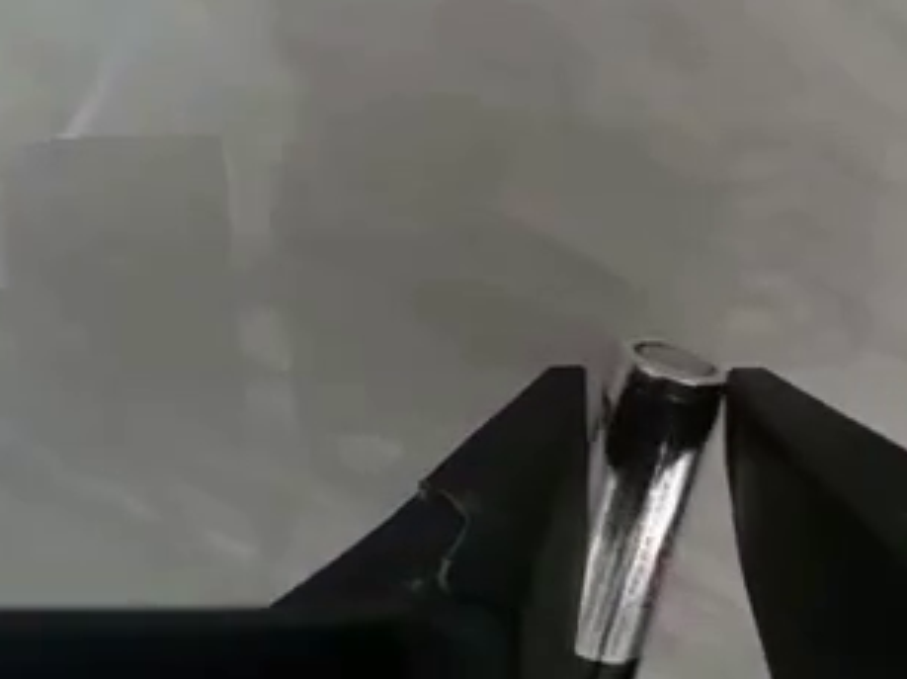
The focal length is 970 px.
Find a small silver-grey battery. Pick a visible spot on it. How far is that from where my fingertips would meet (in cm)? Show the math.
Where the fingertips would meet: at (656, 408), depth: about 10.9 cm
Small silver-grey battery: at (650, 449), depth: about 11.0 cm
Ahead = object depth - fingertip depth = 11.0 - 10.9 = 0.1 cm
Right of the fingertips: about -0.1 cm
Down from the fingertips: about 0.5 cm
Total distance = sqrt(ahead^2 + right^2 + down^2) = sqrt(0.1^2 + (-0.1)^2 + 0.5^2) = 0.5 cm
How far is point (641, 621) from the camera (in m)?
0.117
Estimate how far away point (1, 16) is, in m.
0.106
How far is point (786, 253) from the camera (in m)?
0.125
